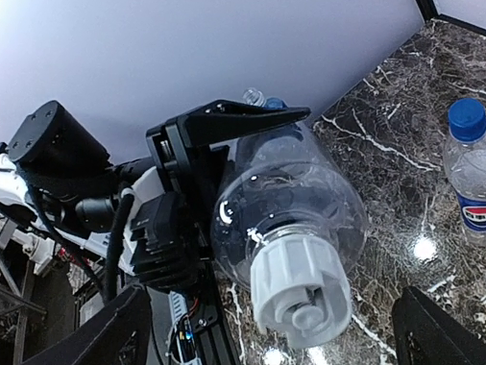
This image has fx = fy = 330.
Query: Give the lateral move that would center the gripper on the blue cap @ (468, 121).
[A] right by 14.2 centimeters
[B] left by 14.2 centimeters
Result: [A]
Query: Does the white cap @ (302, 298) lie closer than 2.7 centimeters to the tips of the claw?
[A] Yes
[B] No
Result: [A]
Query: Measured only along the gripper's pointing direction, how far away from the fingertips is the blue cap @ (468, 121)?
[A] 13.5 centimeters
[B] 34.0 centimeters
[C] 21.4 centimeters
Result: [A]
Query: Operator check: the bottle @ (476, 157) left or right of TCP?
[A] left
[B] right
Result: [B]
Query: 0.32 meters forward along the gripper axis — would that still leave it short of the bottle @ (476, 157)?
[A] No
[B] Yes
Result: [A]
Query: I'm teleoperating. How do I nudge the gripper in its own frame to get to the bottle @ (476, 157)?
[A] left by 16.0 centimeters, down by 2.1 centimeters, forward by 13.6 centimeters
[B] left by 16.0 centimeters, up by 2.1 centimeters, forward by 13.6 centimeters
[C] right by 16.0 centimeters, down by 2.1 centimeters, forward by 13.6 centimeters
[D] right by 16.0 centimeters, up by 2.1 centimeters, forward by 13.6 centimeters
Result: [C]
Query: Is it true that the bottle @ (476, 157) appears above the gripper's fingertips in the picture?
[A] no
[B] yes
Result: [B]
